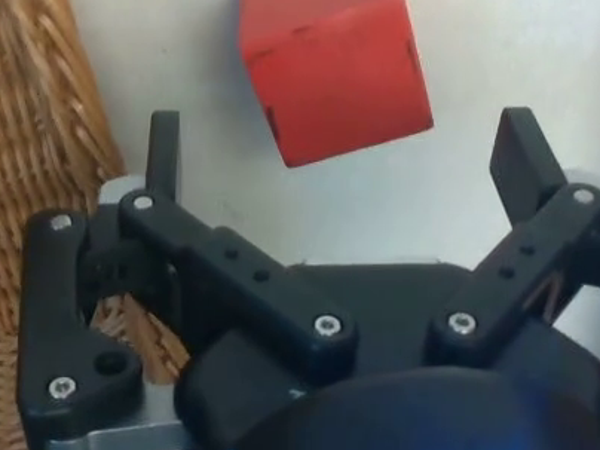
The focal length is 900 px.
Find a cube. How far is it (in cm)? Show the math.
Pixel: (334, 45)
Edge pixels: (248, 73), (411, 27)
Size in the image = √((411 - 248)² + (73 - 27)²) = 169 px
True size ≈ 4.8 cm
Distance from the camera = focal length × true size / size in the image = 900 × 4.8 / 169 = 25.6 cm
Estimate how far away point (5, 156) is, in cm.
33.1
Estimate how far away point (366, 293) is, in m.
0.15
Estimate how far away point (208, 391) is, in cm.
13.6
